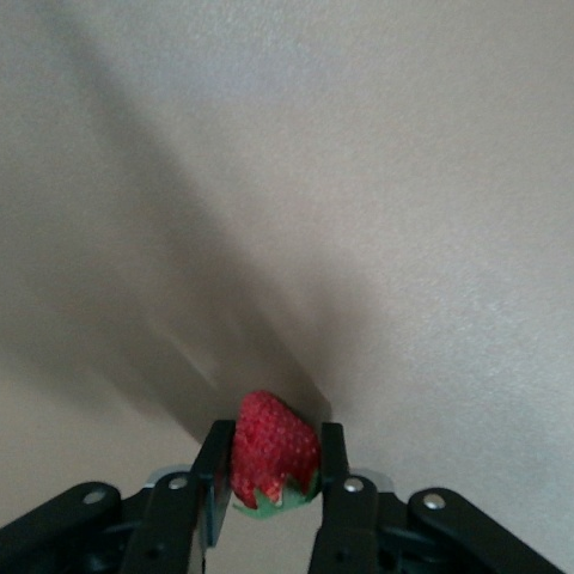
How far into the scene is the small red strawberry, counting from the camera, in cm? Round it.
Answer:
14 centimeters
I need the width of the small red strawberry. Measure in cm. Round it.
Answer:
3 centimeters
